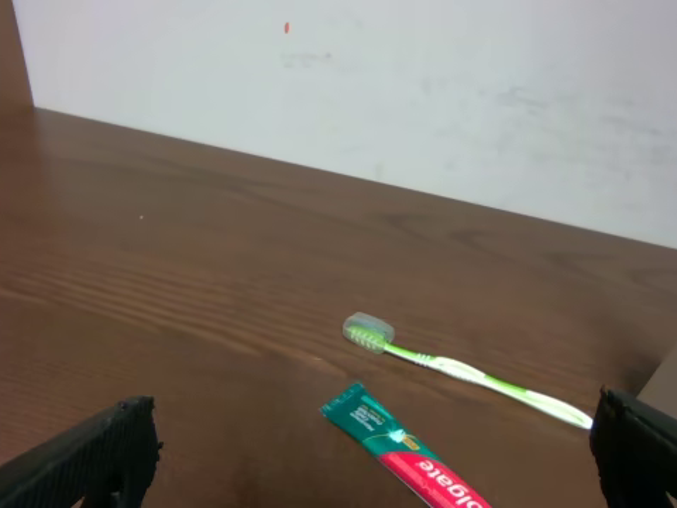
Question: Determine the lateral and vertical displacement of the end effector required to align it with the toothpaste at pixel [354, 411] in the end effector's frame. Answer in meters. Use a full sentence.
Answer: Aligning the claw with the toothpaste at pixel [354, 411] in the gripper's own frame takes 0.01 m left and 0.14 m down.

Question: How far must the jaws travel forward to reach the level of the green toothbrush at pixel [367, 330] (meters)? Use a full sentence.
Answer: Looking down the gripper's axis, the fingertips are behind the green toothbrush at pixel [367, 330] by 0.22 m.

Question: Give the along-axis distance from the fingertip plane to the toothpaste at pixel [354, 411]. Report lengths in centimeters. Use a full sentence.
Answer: In the gripper's forward direction, the gap from the tips to the toothpaste at pixel [354, 411] measures 15 cm.

